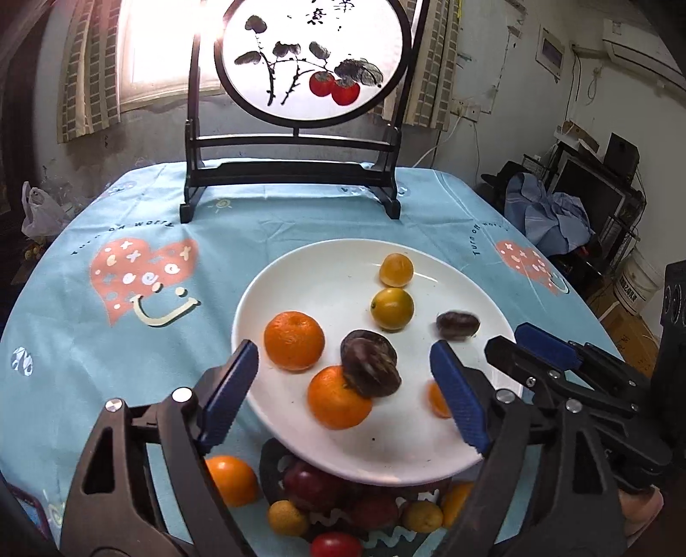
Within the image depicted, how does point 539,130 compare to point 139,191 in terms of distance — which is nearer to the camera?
point 139,191

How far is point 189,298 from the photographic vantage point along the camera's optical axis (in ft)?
0.77

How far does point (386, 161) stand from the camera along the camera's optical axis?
1.458 ft

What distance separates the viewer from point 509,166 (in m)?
0.99

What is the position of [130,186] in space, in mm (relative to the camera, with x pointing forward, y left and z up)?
(397, 447, 180)

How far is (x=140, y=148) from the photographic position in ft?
2.46

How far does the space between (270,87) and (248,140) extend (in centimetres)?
9.4

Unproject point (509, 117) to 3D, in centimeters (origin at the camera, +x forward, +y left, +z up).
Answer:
(100.1, -87.3, 81.2)

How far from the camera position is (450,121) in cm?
98.8

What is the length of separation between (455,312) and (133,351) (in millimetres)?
304

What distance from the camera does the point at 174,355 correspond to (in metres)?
0.19

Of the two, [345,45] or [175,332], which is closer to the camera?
[175,332]

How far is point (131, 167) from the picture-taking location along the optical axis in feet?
2.56

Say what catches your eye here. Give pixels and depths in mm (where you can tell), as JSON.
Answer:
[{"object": "blue tablecloth", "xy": [107, 386]}, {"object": "orange", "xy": [340, 397], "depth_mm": 151}, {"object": "white plate", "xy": [300, 274], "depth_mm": 265}]

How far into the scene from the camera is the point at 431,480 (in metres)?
0.11

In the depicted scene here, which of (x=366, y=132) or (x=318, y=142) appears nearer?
(x=318, y=142)

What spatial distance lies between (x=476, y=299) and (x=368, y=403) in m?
0.18

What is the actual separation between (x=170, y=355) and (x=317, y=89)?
398 mm
